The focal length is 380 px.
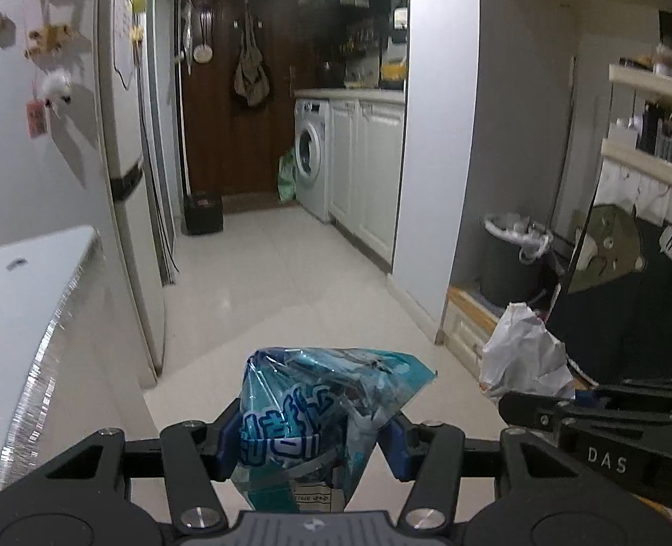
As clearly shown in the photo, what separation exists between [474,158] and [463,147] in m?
0.052

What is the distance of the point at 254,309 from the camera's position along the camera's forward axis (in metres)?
1.598

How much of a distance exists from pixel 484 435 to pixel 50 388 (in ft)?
3.745

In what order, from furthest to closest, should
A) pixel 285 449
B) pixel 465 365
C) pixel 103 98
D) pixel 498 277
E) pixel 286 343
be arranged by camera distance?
pixel 286 343, pixel 465 365, pixel 498 277, pixel 103 98, pixel 285 449

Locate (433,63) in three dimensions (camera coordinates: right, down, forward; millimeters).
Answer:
(353, -754, 1182)

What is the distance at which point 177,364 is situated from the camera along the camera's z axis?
4.124ft

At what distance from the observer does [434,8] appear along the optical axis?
42.71 inches

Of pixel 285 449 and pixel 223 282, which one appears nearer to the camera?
pixel 285 449

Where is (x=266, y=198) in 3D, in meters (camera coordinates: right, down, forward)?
(-0.557, -0.614, 3.027)

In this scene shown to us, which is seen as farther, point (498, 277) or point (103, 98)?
point (498, 277)

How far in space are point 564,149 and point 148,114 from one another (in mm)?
1625

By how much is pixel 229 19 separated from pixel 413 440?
315.4cm

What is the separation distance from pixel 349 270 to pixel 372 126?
2.428 ft

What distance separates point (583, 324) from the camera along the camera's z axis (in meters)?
0.877

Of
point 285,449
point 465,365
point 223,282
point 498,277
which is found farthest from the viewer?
point 223,282

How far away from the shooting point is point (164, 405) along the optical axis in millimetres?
1075

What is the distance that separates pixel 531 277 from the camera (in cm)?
113.0

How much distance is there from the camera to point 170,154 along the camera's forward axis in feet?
7.883

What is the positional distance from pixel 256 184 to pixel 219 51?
1168mm

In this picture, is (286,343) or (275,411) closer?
(275,411)

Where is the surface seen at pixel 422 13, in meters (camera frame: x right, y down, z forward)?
(0.333, -0.983, 1.158)

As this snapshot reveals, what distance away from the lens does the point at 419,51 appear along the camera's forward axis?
4.067 feet

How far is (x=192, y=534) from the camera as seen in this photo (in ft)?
0.165
